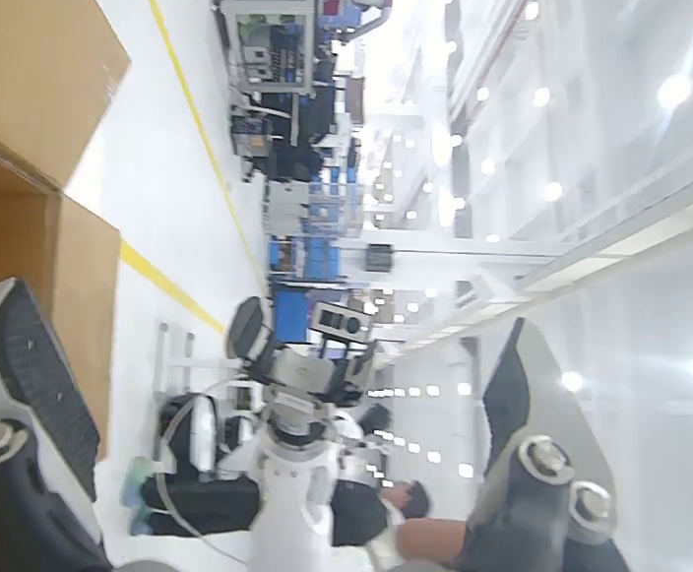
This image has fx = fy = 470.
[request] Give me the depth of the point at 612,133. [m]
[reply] 5.185 metres, roughly.
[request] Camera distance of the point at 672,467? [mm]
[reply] Maybe 4503 millimetres.
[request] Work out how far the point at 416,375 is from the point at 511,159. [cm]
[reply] I'd say 364.1 centimetres.
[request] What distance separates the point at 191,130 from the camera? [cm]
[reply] Somewhere near 356.0 centimetres.
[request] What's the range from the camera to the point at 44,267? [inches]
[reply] 12.6 inches or so.
